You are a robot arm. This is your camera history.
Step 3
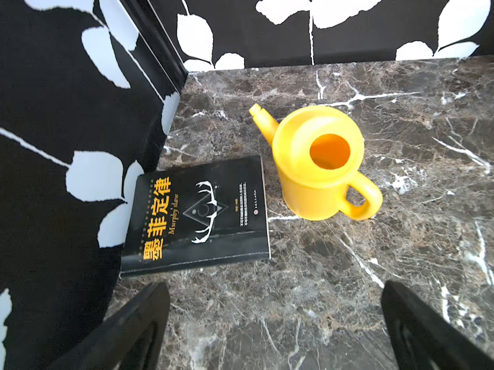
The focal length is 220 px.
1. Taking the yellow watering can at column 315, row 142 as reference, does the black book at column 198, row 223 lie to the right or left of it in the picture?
Left
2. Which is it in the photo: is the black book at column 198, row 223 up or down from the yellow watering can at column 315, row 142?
Down
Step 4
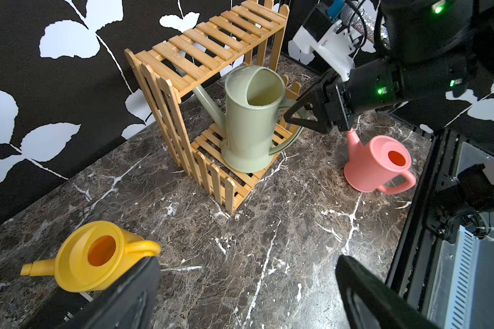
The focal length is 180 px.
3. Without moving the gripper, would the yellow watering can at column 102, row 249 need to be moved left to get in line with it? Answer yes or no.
No
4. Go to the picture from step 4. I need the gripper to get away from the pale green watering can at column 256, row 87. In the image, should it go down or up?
Down
